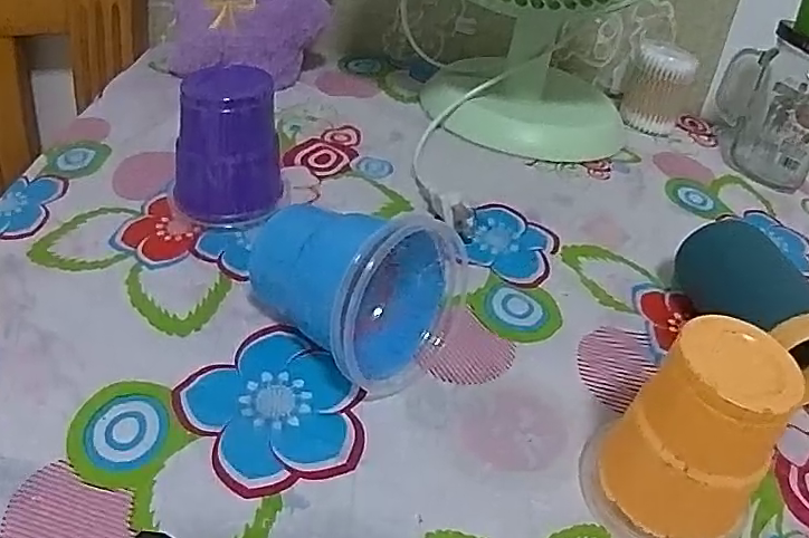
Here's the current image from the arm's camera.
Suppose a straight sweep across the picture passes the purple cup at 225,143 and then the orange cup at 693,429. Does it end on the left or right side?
right

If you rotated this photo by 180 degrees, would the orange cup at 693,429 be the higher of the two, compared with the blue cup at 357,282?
yes

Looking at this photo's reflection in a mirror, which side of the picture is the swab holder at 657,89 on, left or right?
left

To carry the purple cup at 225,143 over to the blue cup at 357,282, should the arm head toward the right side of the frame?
yes

